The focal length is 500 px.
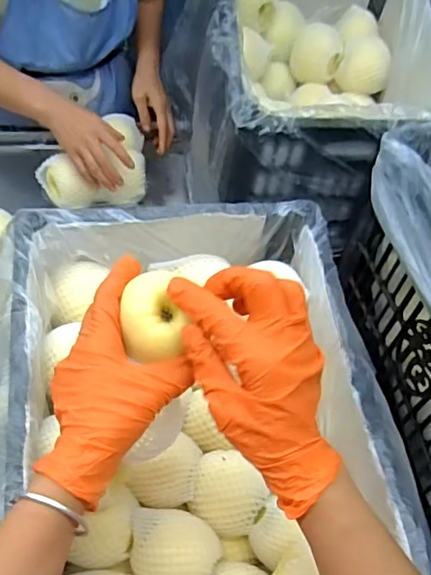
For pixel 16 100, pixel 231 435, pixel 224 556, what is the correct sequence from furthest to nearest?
pixel 16 100 → pixel 224 556 → pixel 231 435

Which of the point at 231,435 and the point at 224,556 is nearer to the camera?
the point at 231,435

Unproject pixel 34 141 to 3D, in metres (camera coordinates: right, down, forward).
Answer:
(-0.347, -0.252, 1.049)

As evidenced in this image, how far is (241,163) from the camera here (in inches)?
30.78

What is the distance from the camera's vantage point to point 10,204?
965 millimetres

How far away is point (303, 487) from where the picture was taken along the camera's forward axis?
1.084 feet

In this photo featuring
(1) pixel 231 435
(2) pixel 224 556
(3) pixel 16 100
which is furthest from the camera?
(3) pixel 16 100

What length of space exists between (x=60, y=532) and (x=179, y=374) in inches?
5.69

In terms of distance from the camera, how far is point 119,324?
1.275 ft

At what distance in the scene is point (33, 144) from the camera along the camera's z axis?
3.435ft

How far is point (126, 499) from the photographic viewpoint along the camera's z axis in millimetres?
457

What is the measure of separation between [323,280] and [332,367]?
99 millimetres

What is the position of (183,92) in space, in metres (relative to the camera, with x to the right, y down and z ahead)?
(-0.063, -0.316, 1.028)

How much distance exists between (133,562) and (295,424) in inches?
9.85

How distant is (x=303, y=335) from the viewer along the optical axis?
35.9cm

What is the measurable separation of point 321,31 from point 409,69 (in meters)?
0.17

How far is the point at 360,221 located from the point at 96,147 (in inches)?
16.77

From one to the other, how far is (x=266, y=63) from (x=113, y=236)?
0.56 meters

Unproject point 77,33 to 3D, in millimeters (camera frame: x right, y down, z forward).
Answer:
(-230, -381, 956)

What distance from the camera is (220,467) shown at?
1.632 feet

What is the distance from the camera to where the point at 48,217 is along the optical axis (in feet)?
1.89

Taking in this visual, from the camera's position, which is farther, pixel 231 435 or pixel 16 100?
pixel 16 100
